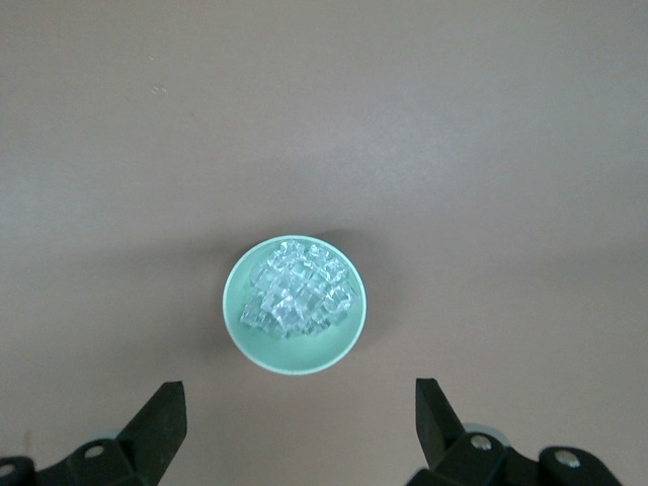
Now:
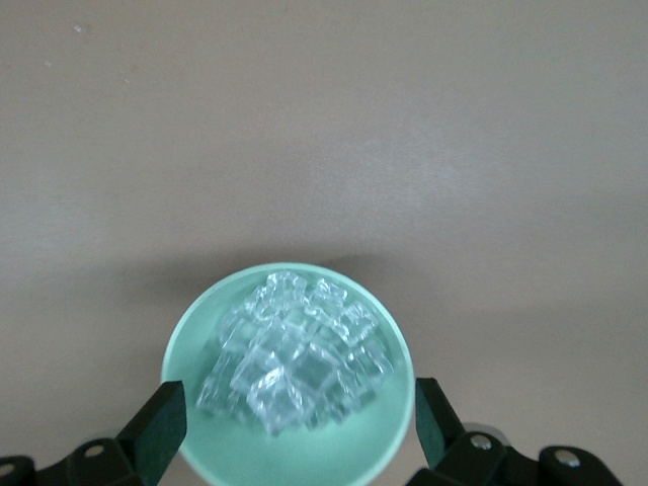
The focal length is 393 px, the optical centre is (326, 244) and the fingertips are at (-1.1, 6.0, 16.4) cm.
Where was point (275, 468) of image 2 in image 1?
[287, 354]
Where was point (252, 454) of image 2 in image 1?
[273, 348]
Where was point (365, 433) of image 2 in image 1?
[339, 335]
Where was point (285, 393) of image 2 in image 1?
[293, 310]
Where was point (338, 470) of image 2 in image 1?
[324, 354]
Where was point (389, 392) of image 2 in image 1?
[354, 313]
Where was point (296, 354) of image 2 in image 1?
[298, 289]
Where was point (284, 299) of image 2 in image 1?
[291, 256]
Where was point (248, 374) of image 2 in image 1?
[271, 301]
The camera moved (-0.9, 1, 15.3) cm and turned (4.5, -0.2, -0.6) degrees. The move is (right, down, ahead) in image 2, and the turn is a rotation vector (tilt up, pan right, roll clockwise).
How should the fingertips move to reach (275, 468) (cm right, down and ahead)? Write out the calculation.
Same point in image 1: (287, 354)
Lens distortion: small
Corrected for the turn = (287, 354) rotated by (-4.5, 0.2, 0.6) degrees = (286, 388)
Parallax in y = 388 − 468 = -80 px
Pixels from centre = 388 − 244 = 144 px
Depth = (focal length × move down − pixels from centre × move ahead) ÷ parallax = (393 × 1 − 144 × 15.3) ÷ (-80) = (393 − 2203.2) ÷ (-80) = -1810.2 ÷ (-80) = 22.6 cm
Right of the camera = (x − centre x) × depth ÷ focal length = (275 − 326) × 22.6 ÷ 393 = -2.9 cm
Down from the camera = (y − centre y) × depth ÷ focal length = (468 − 244) × 22.6 ÷ 393 = 12.9 cm
Offset = (right, down, depth) − fingertips = (-2.9, 12.9, 22.6) − (-1.1, 6.0, 16.4) = (-1.8, 6.9, 6.2) cm
Between the fingers? no
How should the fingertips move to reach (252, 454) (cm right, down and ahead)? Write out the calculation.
Same point in image 1: (273, 348)
Lens distortion: small
Corrected for the turn = (273, 348) rotated by (-4.5, 0.2, 0.6) degrees = (272, 381)
Parallax in y = 381 − 454 = -73 px
Pixels from centre = 381 − 244 = 137 px
Depth = (focal length × move down − pixels from centre × move ahead) ÷ parallax = (393 × 1 − 137 × 15.3) ÷ (-73) = (393 − 2096.1) ÷ (-73) = -1703.1 ÷ (-73) = 23.3 cm
Right of the camera = (x − centre x) × depth ÷ focal length = (252 − 326) × 23.3 ÷ 393 = -4.4 cm
Down from the camera = (y − centre y) × depth ÷ focal length = (454 − 244) × 23.3 ÷ 393 = 12.5 cm
Offset = (right, down, depth) − fingertips = (-4.4, 12.5, 23.3) − (-1.1, 6.0, 16.4) = (-3.3, 6.5, 6.9) cm
Between the fingers? no
